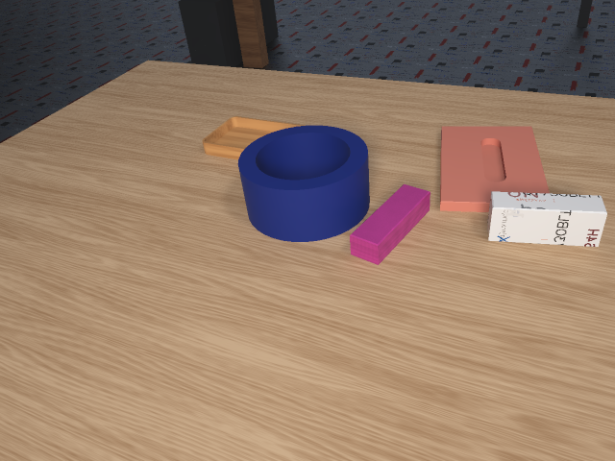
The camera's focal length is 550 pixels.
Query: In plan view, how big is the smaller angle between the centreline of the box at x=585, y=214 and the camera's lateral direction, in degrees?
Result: Around 13°
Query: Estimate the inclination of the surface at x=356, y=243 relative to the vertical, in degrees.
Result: Around 1°
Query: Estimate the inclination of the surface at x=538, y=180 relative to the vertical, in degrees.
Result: Around 90°
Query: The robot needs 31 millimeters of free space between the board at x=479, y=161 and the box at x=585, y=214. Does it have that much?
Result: Nope
